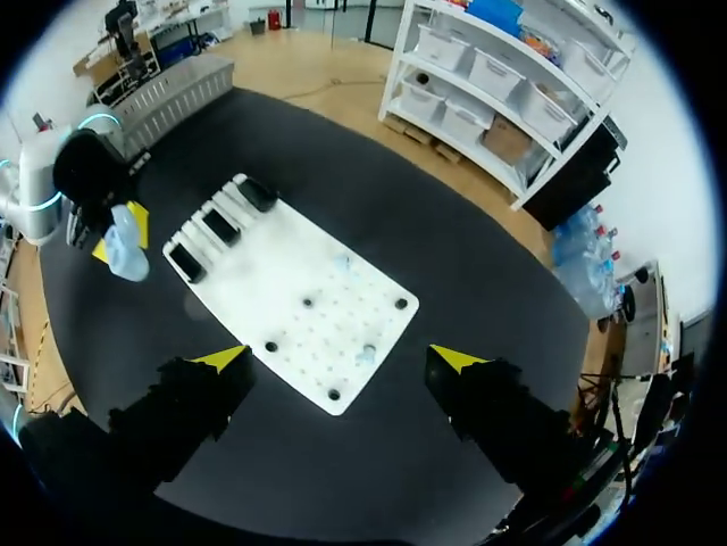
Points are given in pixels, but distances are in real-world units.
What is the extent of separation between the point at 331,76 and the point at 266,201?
7.247 ft

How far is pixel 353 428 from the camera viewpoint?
0.212 meters

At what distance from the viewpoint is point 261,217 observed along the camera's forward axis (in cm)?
28.1

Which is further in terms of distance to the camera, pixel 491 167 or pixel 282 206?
pixel 491 167

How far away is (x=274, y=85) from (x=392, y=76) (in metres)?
1.092

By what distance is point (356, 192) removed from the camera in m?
0.315

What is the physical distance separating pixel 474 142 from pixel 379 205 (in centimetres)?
137.0

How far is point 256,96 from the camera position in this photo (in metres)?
0.392

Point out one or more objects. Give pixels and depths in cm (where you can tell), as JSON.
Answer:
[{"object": "case", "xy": [128, 254]}, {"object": "board", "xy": [297, 308], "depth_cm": 24.7}]

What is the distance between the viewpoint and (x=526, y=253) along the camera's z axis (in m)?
0.313

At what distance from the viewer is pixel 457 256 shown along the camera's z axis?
295 millimetres

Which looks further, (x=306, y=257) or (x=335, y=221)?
(x=335, y=221)

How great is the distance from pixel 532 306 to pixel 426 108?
4.709 feet

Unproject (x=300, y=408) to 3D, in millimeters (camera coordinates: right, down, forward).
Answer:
(-50, 149, 214)

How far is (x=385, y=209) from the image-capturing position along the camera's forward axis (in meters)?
0.309

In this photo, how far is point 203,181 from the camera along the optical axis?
0.301m

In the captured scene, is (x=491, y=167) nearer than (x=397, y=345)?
No

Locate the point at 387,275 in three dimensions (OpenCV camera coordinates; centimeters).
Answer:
(4.5, 1.2, 27.5)
